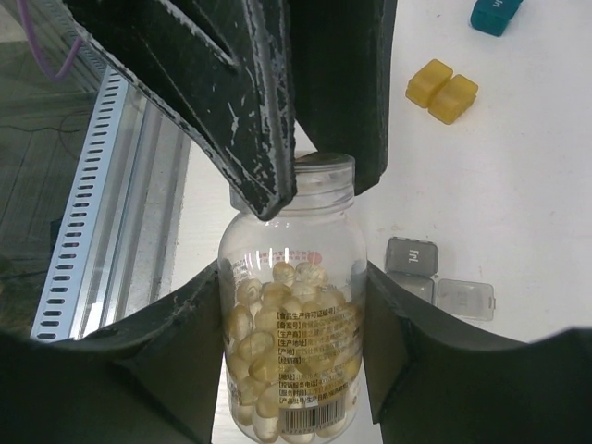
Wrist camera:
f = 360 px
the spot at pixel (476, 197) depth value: 32.2 cm.
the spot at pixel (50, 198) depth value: 124.0 cm.
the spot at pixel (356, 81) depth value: 10.3 cm.
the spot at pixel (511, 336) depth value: 27.6 cm.
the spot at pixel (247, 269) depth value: 10.8 cm.
